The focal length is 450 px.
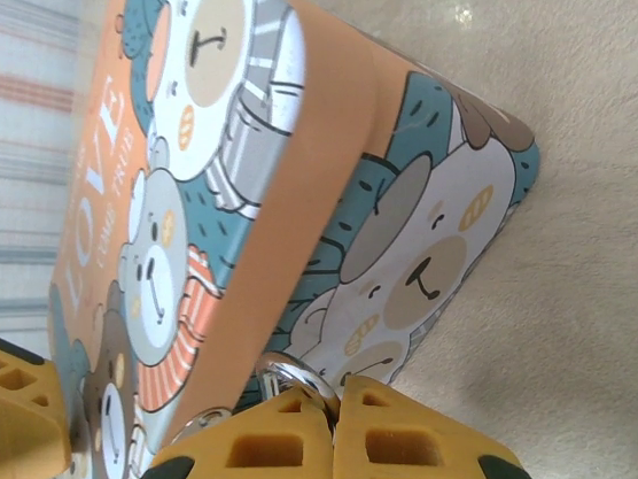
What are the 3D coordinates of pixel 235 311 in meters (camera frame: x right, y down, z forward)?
(-0.013, 0.012, 0.074)

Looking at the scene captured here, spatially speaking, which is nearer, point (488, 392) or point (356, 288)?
point (356, 288)

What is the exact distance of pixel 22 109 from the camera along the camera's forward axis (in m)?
0.630

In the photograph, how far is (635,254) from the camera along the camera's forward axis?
0.089 meters

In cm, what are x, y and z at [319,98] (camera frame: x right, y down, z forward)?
(0.0, -1.9, 6.0)

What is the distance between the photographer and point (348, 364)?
11.4cm

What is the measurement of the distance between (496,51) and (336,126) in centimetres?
7.7

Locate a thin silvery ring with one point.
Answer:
(199,422)

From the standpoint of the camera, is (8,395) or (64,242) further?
(64,242)

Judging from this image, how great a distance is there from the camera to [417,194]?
83mm

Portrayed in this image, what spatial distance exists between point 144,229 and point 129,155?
25mm

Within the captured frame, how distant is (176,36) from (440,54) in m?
0.076

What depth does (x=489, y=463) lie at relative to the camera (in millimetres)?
62

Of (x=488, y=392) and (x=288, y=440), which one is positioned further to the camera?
(x=488, y=392)

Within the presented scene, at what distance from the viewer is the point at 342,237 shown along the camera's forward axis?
7.9cm

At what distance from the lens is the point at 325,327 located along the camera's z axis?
0.096 metres

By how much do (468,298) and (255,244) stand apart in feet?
0.238

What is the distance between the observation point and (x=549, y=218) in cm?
10.3
